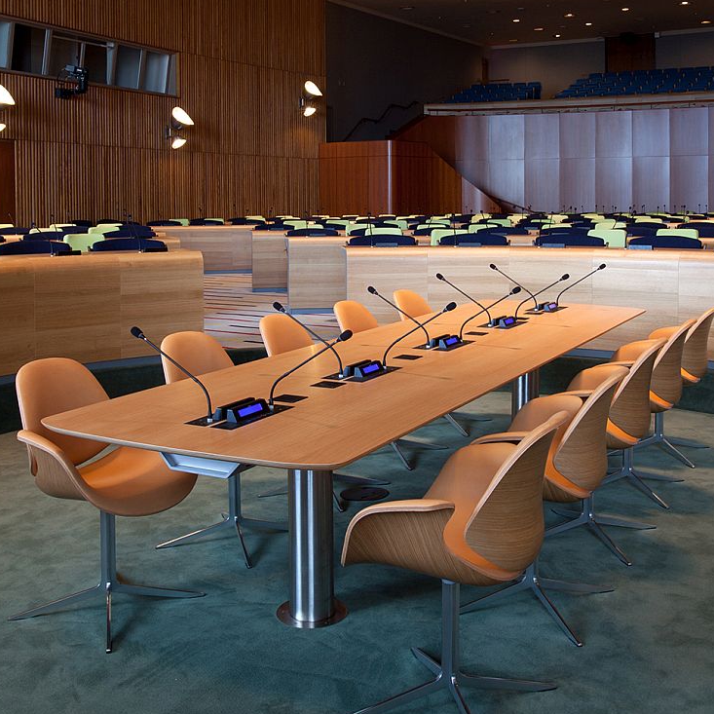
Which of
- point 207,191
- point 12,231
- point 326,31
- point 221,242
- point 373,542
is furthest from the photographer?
point 326,31

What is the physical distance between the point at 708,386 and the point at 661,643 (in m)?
3.58

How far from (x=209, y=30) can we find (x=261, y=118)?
1962 mm

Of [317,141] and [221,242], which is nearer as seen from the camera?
[221,242]

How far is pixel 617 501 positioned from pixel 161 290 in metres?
3.54

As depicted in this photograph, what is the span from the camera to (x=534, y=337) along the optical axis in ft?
16.0

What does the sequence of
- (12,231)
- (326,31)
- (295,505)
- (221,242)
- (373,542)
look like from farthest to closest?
(326,31) > (221,242) > (12,231) > (295,505) > (373,542)

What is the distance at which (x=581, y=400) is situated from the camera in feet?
12.5

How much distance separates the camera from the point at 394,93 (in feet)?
79.3

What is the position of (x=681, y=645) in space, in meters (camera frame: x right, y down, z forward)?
(1.02, 0.90, 3.10)

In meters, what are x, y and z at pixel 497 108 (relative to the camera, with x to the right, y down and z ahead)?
(3.11, -5.51, 22.06)

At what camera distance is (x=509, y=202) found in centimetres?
2210

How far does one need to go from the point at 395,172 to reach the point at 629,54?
9.88 m

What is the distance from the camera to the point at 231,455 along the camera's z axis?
8.80 ft

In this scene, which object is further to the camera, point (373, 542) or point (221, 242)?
point (221, 242)

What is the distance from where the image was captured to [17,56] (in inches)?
565

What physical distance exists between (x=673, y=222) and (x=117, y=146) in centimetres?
881

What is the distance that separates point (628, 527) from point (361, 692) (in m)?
1.81

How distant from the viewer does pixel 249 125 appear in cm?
1861

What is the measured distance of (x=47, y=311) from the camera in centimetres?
611

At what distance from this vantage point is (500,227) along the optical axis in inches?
460

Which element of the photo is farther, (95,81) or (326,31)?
(326,31)

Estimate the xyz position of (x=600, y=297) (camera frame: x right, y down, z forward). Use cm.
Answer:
(172, -42, 702)
